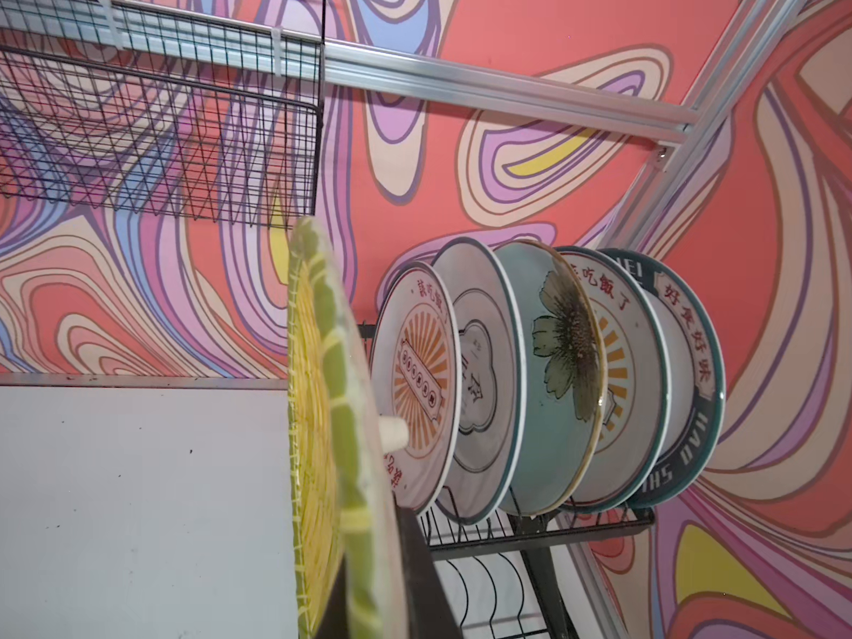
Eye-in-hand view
| the plate seen at (492, 408) L/R of the jaws | right |
| the plate seen at (492, 408) forward separation from the gripper tips along the approach axis (m) | 0.140 |
